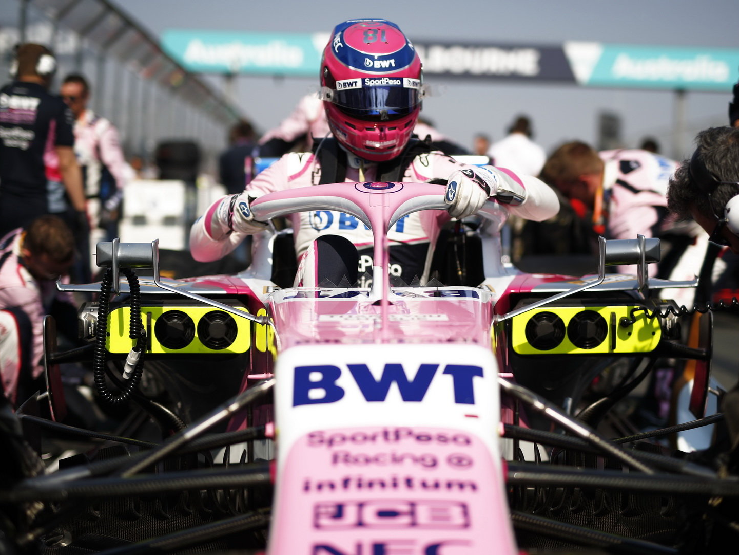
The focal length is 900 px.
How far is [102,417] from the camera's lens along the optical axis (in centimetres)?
515

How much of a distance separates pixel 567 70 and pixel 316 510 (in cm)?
3200

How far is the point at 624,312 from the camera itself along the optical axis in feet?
9.37

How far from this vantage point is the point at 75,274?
6.38 metres

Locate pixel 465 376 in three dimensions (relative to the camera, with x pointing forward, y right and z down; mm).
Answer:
(2058, 219, 225)

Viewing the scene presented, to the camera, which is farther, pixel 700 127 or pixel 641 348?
pixel 700 127

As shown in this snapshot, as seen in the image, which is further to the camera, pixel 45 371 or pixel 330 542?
pixel 45 371

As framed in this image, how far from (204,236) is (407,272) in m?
0.82

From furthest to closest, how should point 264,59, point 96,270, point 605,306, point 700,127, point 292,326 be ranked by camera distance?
point 264,59, point 700,127, point 96,270, point 605,306, point 292,326

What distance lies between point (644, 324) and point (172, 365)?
194 cm

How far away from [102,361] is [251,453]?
53 cm

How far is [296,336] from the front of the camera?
2.23 metres

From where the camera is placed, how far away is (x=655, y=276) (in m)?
5.91

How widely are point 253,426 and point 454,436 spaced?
2.84 feet

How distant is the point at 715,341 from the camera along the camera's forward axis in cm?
856

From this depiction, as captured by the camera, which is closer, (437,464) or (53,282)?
(437,464)

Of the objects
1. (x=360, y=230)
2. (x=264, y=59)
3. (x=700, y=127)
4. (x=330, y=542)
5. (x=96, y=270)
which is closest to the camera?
(x=330, y=542)

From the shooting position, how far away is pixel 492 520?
1.73m

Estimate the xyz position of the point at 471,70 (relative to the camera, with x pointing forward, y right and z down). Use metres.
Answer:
(31.55, 3.56, -7.22)

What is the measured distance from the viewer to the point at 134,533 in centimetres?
276

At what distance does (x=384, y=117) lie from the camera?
3.56 metres

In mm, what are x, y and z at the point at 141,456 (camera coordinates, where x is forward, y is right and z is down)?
(2113, -533, 418)

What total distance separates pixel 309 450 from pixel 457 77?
1216 inches
